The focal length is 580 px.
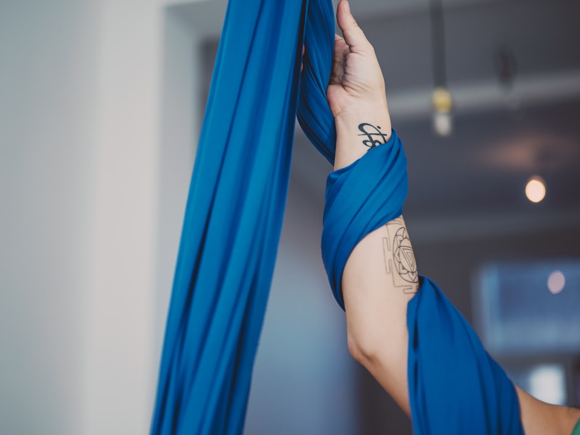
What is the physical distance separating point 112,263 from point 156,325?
0.22 m

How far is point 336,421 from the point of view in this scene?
5.09 meters

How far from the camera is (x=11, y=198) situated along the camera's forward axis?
1.36 metres

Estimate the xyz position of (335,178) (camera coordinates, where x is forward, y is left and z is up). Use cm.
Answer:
(82, -6, 6)

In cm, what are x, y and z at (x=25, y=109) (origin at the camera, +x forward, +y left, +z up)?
(142, 65, 26)

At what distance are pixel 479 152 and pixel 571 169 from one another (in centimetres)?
85

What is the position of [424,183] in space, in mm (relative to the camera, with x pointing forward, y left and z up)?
(4939, -1149, 290)

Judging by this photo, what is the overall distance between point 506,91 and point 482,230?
10.3 feet

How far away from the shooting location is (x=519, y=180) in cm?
473

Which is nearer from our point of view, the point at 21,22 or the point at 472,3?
the point at 21,22

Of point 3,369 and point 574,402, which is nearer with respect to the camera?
point 3,369

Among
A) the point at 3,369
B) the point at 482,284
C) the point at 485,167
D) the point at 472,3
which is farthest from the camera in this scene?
the point at 482,284

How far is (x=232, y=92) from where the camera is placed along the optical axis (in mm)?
813

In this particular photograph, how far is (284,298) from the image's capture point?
376 centimetres

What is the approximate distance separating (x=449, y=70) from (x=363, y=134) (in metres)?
2.30

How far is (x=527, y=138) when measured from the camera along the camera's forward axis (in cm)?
387

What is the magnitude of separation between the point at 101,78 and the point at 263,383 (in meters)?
2.21

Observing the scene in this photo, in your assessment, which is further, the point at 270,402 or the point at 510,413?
the point at 270,402

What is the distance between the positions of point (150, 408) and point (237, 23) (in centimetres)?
113

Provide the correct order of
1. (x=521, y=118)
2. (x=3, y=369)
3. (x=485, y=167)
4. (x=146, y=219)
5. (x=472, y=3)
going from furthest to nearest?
(x=485, y=167)
(x=521, y=118)
(x=472, y=3)
(x=146, y=219)
(x=3, y=369)

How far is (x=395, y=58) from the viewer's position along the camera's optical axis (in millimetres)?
2797

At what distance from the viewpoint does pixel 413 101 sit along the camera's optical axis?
3.26 metres

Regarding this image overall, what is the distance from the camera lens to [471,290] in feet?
19.1
